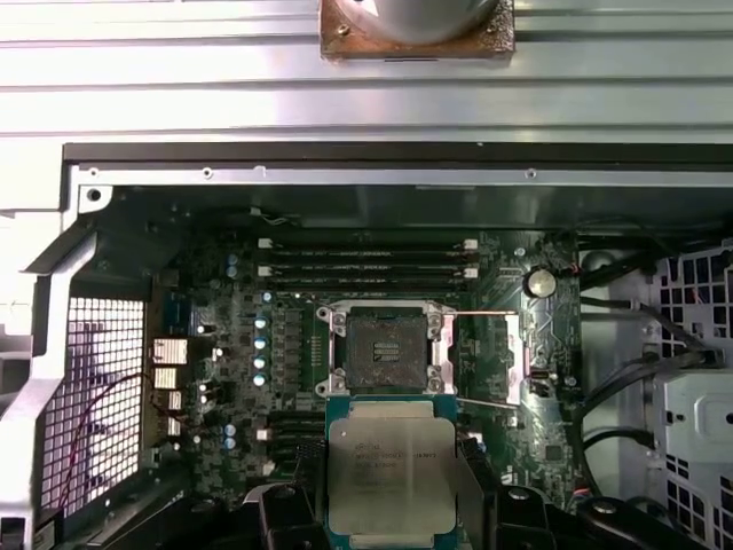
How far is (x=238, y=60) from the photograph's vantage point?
1.212ft

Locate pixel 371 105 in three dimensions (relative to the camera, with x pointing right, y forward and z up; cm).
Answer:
(0.6, 36.5, 14.0)

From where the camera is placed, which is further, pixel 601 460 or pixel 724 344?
pixel 601 460

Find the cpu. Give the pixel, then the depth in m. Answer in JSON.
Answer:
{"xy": [392, 474], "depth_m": 0.150}

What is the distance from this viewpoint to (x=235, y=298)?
1.114ft

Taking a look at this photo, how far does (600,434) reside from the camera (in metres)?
0.33

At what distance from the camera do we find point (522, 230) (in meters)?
0.34

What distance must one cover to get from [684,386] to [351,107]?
0.30 m

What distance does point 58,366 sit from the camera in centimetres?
20.5

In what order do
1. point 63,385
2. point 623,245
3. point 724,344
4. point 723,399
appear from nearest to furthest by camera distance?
point 63,385 → point 723,399 → point 724,344 → point 623,245

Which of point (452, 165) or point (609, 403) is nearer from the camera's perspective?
point (452, 165)

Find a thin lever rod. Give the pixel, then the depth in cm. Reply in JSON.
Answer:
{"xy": [478, 402], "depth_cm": 32.9}

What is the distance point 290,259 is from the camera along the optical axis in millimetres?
338

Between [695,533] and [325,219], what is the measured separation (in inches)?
12.93

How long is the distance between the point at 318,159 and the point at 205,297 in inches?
7.46

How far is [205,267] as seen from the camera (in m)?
0.34

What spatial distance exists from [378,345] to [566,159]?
0.19m

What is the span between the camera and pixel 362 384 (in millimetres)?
329

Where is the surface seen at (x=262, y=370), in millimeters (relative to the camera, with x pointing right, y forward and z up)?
(-74, 334, -67)
